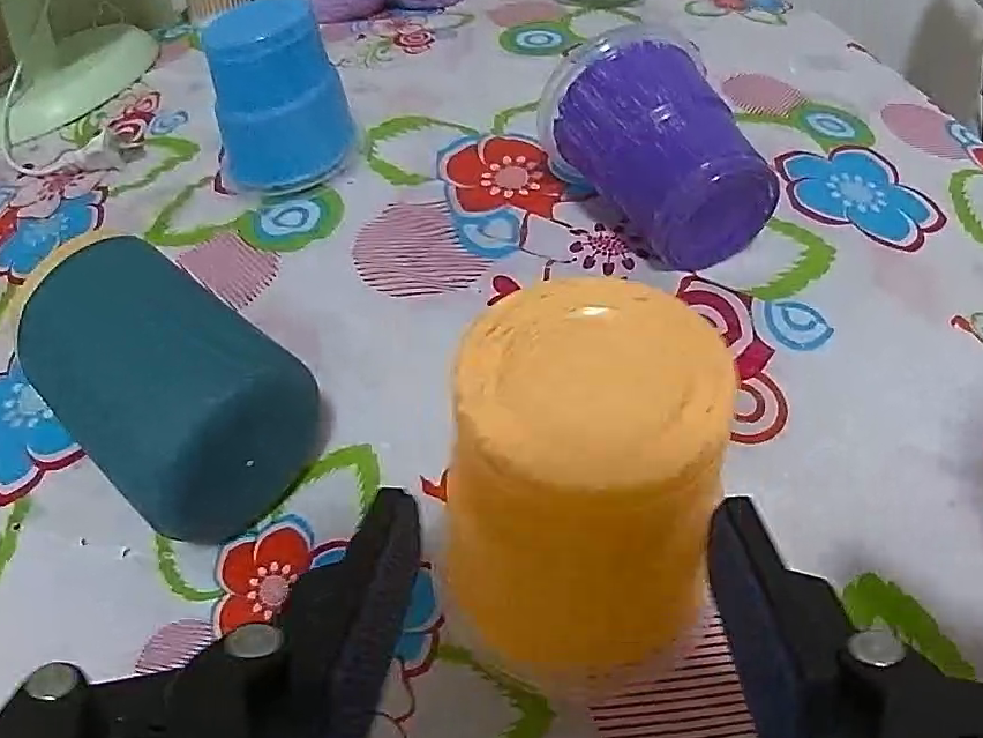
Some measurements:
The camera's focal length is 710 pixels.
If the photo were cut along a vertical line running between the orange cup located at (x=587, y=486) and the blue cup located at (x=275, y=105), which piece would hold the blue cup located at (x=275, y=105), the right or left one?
left
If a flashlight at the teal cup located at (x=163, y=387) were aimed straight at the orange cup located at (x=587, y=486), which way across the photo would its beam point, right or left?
right
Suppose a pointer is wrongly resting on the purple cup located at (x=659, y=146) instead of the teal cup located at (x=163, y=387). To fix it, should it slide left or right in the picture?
left
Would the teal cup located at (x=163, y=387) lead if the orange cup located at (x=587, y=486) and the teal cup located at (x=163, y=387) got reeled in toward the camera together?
no
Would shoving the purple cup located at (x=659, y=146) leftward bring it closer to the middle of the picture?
yes
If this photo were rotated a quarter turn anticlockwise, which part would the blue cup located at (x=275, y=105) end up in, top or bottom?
bottom
